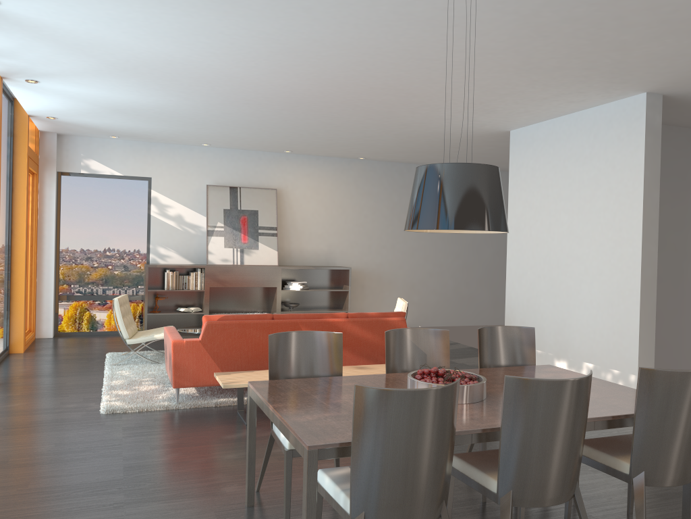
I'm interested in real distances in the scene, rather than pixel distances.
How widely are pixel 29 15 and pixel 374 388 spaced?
394 cm

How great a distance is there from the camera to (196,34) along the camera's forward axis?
4.70 m

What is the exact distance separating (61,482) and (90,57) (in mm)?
3619

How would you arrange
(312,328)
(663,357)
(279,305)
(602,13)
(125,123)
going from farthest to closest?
(279,305) → (125,123) → (663,357) → (312,328) → (602,13)

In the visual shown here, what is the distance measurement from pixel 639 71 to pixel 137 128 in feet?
21.4

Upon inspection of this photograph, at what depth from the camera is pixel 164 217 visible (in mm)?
9905

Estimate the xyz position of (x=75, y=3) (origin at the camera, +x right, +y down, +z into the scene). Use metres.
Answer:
(-1.88, -1.74, 4.16)

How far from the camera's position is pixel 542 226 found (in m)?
7.50

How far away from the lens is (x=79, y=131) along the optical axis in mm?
9001

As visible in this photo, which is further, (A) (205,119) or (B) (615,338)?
(A) (205,119)

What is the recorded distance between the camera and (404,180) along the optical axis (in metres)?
11.5

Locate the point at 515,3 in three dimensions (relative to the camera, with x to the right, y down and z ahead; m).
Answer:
(1.13, -1.66, 3.98)

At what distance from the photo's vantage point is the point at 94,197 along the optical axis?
31.5 feet

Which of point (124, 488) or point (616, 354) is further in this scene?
point (616, 354)

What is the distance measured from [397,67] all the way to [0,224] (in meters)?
5.17

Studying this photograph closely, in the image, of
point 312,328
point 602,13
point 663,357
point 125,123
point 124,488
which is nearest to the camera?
point 124,488

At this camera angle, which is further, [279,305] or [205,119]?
[279,305]

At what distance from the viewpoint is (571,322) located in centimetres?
699

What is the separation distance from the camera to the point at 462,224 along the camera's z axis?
3.00m

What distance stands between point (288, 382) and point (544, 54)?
346 centimetres

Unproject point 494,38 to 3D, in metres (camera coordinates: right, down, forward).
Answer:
(1.16, -1.67, 4.64)

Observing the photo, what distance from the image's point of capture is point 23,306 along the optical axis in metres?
7.92

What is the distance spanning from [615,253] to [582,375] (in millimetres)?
2950
